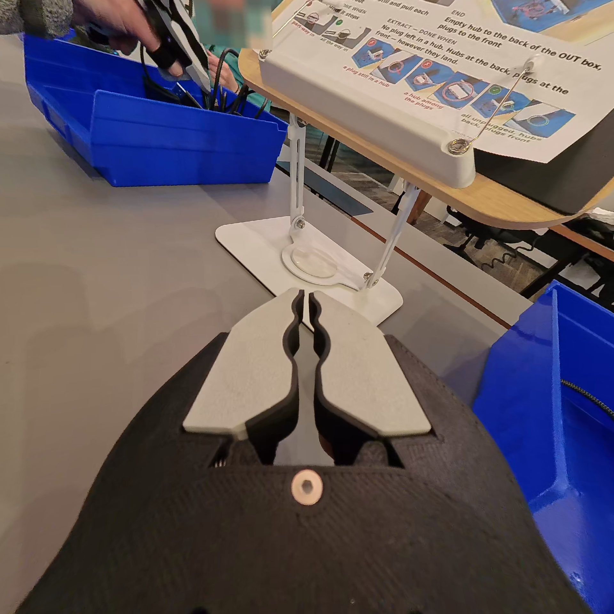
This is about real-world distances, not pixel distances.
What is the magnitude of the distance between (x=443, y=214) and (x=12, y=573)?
4.309m

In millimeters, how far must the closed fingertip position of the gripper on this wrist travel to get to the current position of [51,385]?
165

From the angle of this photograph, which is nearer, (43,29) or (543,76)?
(543,76)

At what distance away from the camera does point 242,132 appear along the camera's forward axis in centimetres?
38.4

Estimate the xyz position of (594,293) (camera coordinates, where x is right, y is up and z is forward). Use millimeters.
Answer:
(3385, 164, 3035)

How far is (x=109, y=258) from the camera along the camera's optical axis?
9.46 inches

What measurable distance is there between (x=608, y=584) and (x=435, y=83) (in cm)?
36.8

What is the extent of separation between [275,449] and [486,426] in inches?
6.00

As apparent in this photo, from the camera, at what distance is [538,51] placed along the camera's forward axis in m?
0.175

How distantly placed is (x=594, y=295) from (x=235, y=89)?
4.183 meters

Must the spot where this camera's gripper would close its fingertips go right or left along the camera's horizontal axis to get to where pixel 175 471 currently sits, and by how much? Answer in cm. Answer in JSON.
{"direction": "left", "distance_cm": 2.9}

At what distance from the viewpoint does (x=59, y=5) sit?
0.894ft

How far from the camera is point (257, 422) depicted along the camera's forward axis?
66mm

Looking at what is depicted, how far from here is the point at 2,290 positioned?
18.8 cm

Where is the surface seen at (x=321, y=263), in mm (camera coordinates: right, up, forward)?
(18, 56, 330)

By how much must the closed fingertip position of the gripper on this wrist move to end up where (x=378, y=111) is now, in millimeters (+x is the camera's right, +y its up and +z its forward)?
(48, 123, 27)

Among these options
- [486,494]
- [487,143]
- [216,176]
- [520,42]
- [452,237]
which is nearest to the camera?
[486,494]

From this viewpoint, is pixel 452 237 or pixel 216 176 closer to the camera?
pixel 216 176

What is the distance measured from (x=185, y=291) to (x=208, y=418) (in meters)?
0.201

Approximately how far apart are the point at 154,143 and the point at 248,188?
0.163m

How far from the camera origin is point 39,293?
0.195 meters

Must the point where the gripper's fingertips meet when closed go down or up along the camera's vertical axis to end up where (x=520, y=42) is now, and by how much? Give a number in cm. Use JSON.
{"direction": "up", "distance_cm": 17.7}

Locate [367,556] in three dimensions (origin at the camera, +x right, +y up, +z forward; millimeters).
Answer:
(10, -41, 42)

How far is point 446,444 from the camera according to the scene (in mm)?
62

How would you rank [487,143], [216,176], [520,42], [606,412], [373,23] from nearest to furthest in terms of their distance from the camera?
[487,143]
[520,42]
[373,23]
[606,412]
[216,176]

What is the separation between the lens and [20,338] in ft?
0.554

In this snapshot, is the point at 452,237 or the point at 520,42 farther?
the point at 452,237
